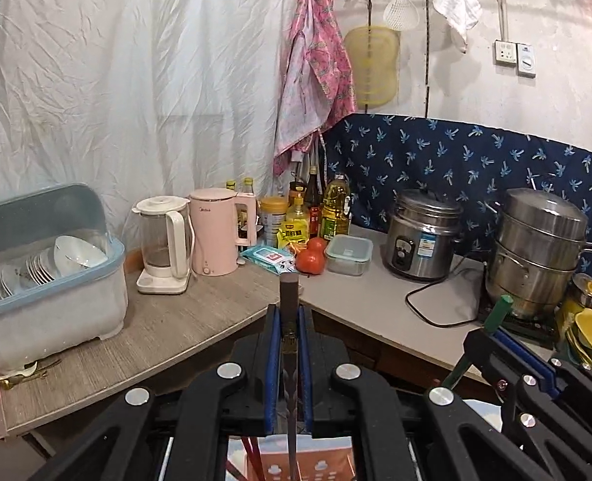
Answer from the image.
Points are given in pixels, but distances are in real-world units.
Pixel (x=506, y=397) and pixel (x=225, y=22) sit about 44.1 inches from each other.
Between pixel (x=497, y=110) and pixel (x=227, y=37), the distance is 40.8 inches.
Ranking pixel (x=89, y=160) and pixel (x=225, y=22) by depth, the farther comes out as pixel (x=225, y=22).
